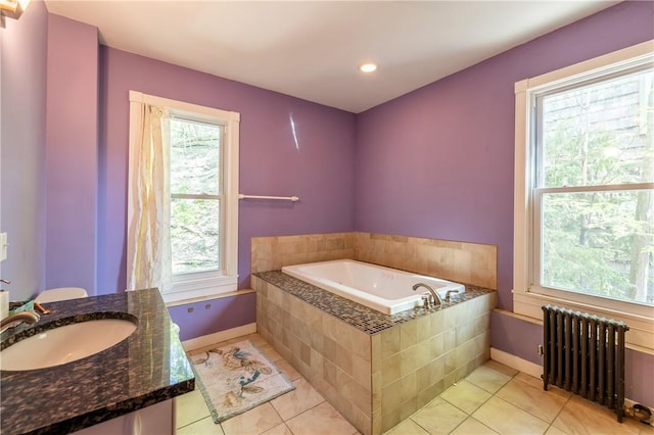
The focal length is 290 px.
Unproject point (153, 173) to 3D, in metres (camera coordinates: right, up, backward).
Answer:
(-1.41, 0.36, -2.33)

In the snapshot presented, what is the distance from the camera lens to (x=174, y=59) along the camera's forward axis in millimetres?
2404

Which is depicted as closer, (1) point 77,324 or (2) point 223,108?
(1) point 77,324

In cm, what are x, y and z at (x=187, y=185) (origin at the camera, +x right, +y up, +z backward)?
(-127, 29, -261)

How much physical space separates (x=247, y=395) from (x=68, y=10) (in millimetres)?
2753

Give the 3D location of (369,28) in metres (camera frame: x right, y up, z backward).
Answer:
(0.29, 1.30, -1.97)

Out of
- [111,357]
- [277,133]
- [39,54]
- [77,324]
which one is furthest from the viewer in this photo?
[277,133]

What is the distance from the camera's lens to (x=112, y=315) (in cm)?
117

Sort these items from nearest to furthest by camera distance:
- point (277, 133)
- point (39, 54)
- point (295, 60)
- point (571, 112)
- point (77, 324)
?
point (77, 324), point (39, 54), point (571, 112), point (295, 60), point (277, 133)

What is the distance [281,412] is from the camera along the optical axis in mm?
1752

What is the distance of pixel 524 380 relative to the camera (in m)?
2.05

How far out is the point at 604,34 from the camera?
5.85 feet

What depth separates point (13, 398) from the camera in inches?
24.8

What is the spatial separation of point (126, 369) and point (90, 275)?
5.57 feet

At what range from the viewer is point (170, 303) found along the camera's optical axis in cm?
246

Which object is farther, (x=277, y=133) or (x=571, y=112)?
(x=277, y=133)

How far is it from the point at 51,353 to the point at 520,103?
3015 millimetres

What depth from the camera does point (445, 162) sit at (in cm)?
270

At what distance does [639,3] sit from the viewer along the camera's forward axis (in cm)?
165

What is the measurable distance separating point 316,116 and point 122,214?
218 centimetres

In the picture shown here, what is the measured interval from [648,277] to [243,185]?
305cm

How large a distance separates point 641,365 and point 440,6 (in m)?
2.42

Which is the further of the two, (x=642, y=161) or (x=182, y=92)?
(x=182, y=92)
